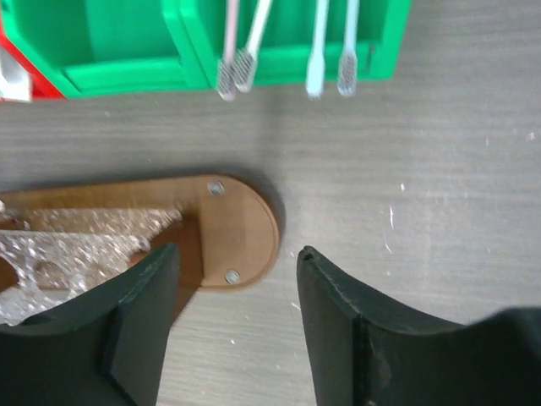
Question: Tell me how far into the scene point <532, 64> sits, measured from the camera.
Answer: 250 mm

Question: How far off is point <167, 67> from whoever took this picture?
Answer: 245 mm

Question: how much deeper in the frame is point <1, 175> than point <24, 266>
Answer: 93 mm

Question: What's the spatial distance between point <24, 266> and point <1, 175>?
Answer: 149 mm

Question: Point <345, 138> is how far from the camera?
Answer: 282 mm

Question: How far away does point <326, 159> sit from the point where this was shot?
Answer: 289 mm

